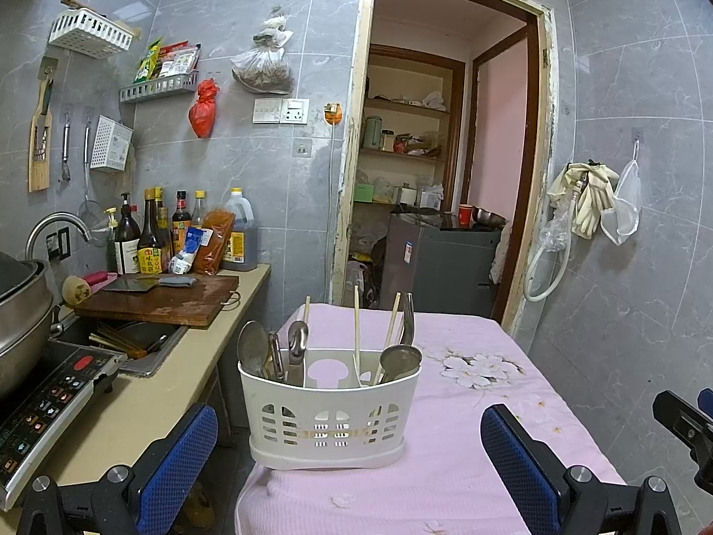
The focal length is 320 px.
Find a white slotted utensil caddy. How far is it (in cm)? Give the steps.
Position in the image: (353, 425)
Opposite edges: (246, 409), (410, 407)
Span in the image = √((410 - 246)² + (409 - 407)²) = 164 px
Actual span ≈ 17.4 cm
Distance from the camera = focal length · actual span / span in the image = 320 · 17.4 / 164 = 34.0 cm
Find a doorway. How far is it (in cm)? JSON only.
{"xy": [453, 158], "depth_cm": 199.2}
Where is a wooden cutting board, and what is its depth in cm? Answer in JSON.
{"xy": [194, 306], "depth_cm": 61.5}
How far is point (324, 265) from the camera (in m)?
1.045
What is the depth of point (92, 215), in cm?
67.2
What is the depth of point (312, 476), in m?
0.325
